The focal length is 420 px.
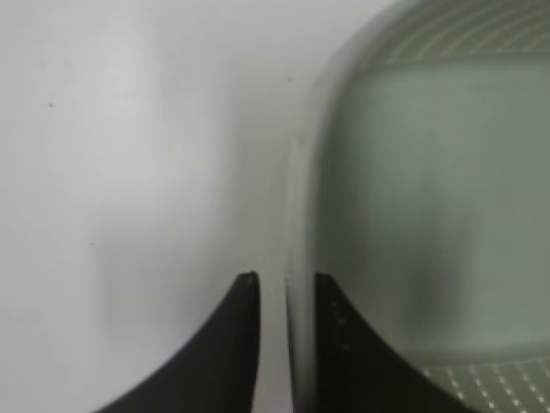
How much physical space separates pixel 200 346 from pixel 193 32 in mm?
111

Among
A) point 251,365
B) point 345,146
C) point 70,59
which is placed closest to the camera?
point 251,365

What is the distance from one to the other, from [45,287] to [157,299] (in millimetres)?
42

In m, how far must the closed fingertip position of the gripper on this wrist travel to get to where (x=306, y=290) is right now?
0.055

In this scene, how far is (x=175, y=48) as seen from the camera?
15.1cm

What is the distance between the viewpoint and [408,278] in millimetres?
183

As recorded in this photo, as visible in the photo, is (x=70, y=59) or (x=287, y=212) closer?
(x=70, y=59)

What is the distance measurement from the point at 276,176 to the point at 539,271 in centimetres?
12.5

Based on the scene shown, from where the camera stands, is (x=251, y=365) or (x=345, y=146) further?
(x=345, y=146)

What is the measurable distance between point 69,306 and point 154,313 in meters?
0.032

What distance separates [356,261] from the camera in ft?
0.587

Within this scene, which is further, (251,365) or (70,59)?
(70,59)

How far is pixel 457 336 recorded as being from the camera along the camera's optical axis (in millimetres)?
191

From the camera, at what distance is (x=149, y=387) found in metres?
0.068

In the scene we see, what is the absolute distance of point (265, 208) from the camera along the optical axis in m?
0.169

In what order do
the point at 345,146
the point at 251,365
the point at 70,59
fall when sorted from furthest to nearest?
the point at 345,146, the point at 70,59, the point at 251,365

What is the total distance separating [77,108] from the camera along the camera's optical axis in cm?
15.1

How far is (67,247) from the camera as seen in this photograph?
161mm

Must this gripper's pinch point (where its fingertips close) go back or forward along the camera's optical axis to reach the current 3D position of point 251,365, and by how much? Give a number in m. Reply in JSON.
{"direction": "back", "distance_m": 0.024}

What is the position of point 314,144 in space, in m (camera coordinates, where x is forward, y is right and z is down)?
(0.169, 0.016, -0.019)

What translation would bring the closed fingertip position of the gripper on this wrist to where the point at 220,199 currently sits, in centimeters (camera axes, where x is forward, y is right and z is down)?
(4.4, -2.4, -2.9)

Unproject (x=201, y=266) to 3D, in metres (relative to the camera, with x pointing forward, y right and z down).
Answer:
(0.170, -0.030, 0.030)

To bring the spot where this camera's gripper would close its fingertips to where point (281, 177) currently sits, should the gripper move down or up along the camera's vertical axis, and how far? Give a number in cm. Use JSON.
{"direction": "up", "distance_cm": 3.8}

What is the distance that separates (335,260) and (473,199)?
64 millimetres

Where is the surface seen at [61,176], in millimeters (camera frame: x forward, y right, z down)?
(155, -78, -6)

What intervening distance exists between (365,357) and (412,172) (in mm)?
111

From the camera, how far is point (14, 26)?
142mm
